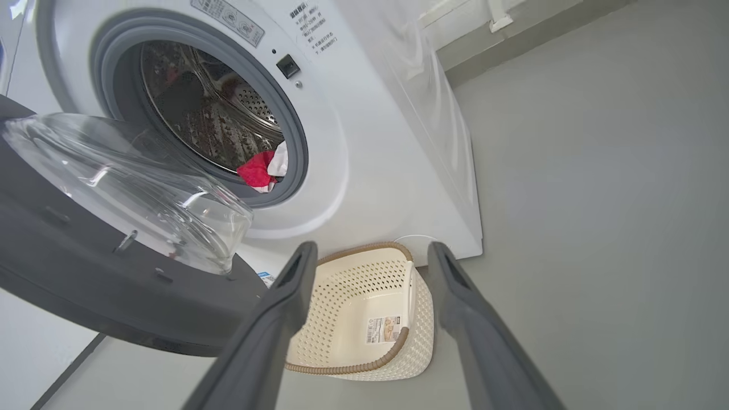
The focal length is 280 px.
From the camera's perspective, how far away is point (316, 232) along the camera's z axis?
0.550 metres

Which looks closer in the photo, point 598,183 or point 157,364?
point 598,183

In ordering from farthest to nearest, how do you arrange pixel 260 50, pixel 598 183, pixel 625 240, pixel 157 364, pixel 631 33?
pixel 157 364
pixel 631 33
pixel 598 183
pixel 625 240
pixel 260 50

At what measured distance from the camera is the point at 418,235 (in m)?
0.507

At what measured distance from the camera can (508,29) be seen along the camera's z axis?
0.925 m

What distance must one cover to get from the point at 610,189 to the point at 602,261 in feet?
0.483

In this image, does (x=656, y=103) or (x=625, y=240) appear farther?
(x=656, y=103)

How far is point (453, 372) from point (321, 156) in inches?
15.67

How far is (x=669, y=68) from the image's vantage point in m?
0.555

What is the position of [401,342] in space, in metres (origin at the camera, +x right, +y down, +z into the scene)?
(0.050, 0.183, 0.370)

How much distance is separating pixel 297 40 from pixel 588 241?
0.520 m

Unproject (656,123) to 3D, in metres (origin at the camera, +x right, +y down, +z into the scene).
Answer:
(0.554, -0.153, 0.504)

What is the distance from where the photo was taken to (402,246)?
19.17 inches

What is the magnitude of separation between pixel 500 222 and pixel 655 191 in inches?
9.66

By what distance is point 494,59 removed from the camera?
92.6 centimetres

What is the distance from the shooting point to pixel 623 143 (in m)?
0.521

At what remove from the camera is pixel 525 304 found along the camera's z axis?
443 mm

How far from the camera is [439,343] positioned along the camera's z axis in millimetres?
482

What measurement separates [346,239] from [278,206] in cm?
14.6

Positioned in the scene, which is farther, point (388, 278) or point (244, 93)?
point (244, 93)

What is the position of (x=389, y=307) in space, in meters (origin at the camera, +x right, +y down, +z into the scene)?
(0.053, 0.216, 0.583)

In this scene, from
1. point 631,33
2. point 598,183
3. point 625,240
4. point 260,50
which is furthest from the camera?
point 631,33
